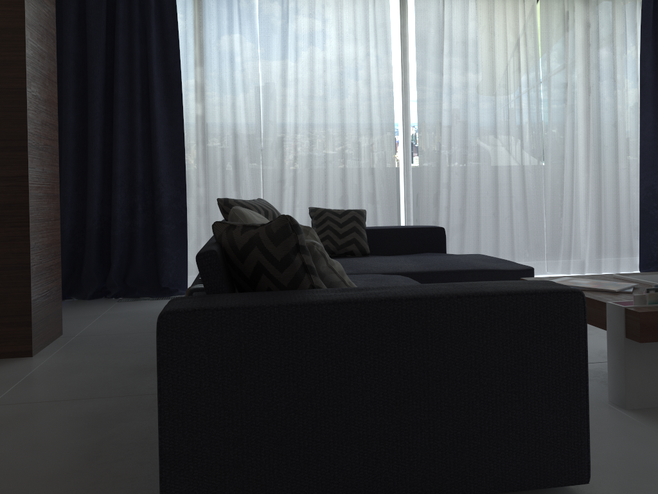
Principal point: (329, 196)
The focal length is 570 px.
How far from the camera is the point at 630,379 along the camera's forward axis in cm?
190

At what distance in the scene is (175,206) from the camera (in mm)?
4423

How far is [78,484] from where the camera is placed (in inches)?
58.3

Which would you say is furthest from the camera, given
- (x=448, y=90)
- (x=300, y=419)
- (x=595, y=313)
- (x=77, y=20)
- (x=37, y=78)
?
(x=448, y=90)

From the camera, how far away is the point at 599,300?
2042 millimetres

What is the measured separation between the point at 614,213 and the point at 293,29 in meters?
3.18

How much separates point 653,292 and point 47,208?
2.79m

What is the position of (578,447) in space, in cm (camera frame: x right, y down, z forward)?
(60, 60, 136)

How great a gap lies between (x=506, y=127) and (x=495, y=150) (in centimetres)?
23

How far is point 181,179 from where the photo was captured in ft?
14.5

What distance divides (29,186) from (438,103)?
314 cm

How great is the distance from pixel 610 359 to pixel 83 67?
4035 mm

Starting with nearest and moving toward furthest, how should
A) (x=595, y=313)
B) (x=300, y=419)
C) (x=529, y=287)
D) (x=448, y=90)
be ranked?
(x=300, y=419), (x=529, y=287), (x=595, y=313), (x=448, y=90)

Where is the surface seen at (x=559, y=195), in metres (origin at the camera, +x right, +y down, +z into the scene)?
(1.98, -0.01, 4.88)

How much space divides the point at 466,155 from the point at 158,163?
97.9 inches

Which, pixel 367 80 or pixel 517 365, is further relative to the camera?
pixel 367 80

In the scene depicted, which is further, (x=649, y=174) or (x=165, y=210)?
(x=649, y=174)

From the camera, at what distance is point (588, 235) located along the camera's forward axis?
4952mm

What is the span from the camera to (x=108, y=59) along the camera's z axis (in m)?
4.39

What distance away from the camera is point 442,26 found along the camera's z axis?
470 cm

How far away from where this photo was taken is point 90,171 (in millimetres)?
4269

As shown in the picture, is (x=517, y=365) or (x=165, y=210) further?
(x=165, y=210)

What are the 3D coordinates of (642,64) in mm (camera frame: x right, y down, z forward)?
(2756, -1163, 4993)
